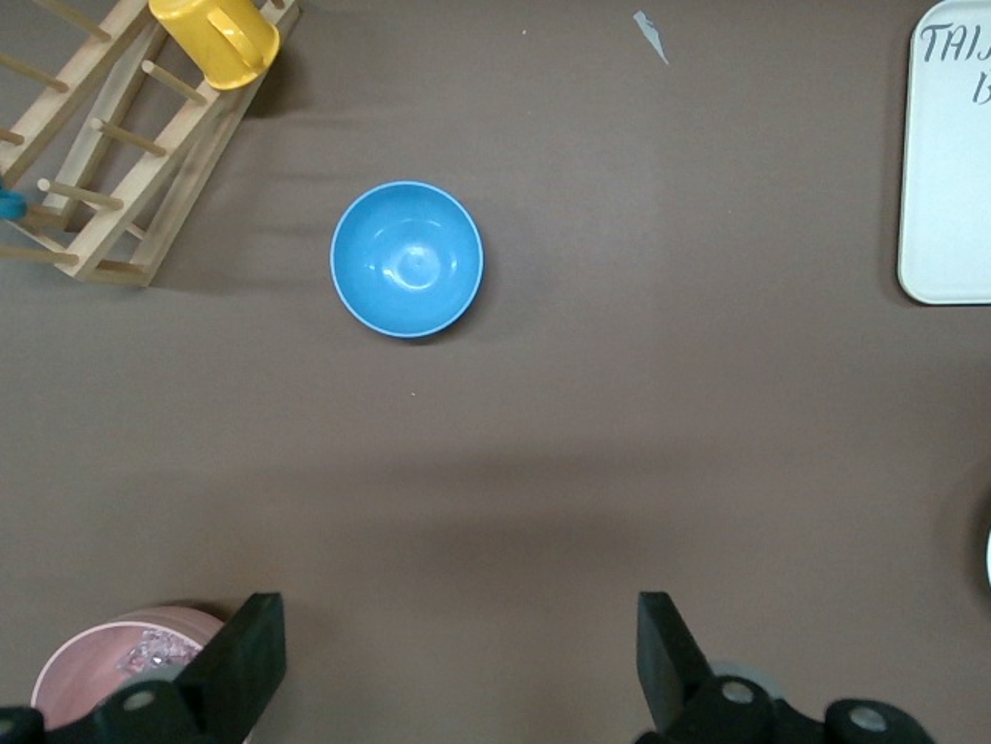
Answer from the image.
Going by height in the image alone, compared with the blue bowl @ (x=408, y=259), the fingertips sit lower.
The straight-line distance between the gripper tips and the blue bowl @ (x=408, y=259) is 17in.
